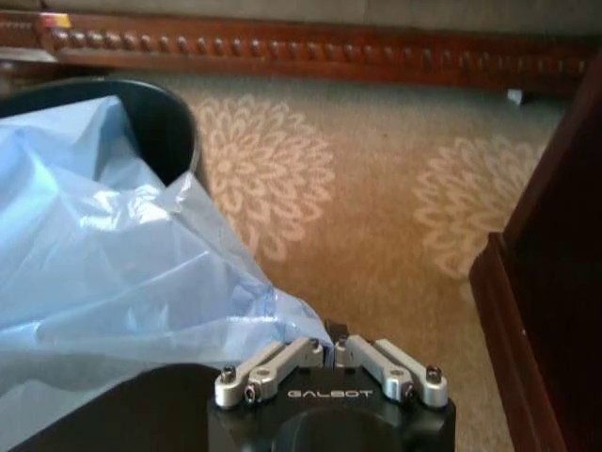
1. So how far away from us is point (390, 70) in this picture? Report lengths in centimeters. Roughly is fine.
Around 65 cm
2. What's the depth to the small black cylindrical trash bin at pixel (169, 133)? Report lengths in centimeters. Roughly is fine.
Around 29 cm
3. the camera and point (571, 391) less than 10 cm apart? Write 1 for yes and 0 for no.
0
